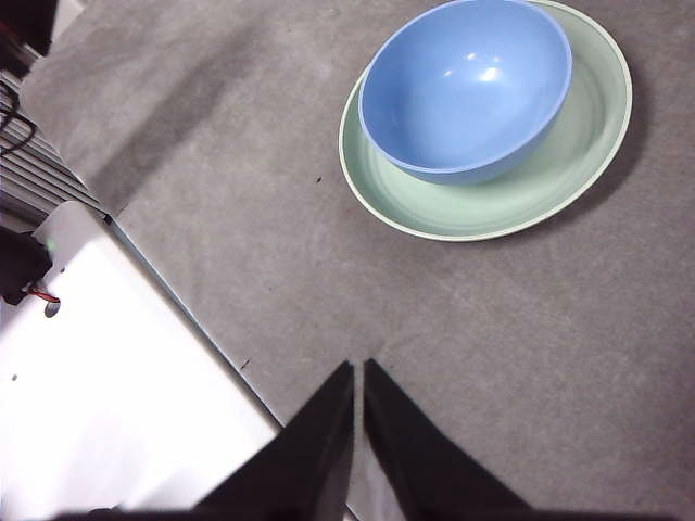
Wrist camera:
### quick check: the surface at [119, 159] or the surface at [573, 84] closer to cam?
The surface at [573, 84]

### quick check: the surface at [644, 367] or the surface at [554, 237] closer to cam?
The surface at [644, 367]

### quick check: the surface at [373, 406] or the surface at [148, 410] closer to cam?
The surface at [373, 406]

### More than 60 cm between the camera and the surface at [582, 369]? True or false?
False

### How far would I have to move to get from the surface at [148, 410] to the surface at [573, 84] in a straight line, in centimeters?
39.8 cm

